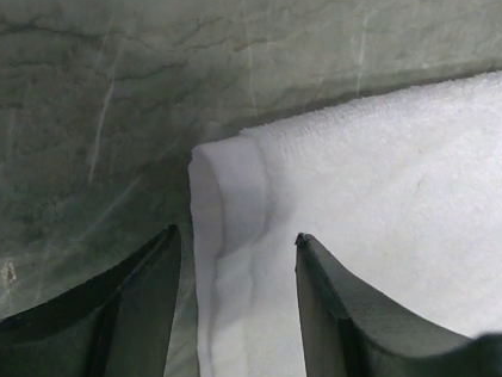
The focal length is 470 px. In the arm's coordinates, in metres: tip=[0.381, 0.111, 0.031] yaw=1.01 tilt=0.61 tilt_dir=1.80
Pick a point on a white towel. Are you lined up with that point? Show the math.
White towel: pixel (478, 196)
Going straight down, the gripper lands at: (220, 220)
Error right in the picture ≈ 0.132 m
Error up in the picture ≈ -0.020 m, ignoring height (the point only appears above the landing spot because of the viewpoint)
Picture right, in the arm's axes = (cos(yaw), sin(yaw)) = (cos(1.01), sin(1.01)) = (0.532, 0.847)
Picture up, in the arm's axes = (-sin(yaw), cos(yaw)) = (-0.847, 0.532)
Move = error right * picture right + error up * picture up = 0.132 * (0.532, 0.847) + (-0.020) * (-0.847, 0.532) = (0.087, 0.101) m
Goal = tip + move = (0.381, 0.111) + (0.087, 0.101) = (0.468, 0.212) m
Distance to move = sqrt(0.087^2 + 0.101^2) = 0.133 m
Lined up (within 0.02 m)? 0.133 >= 0.02, so no
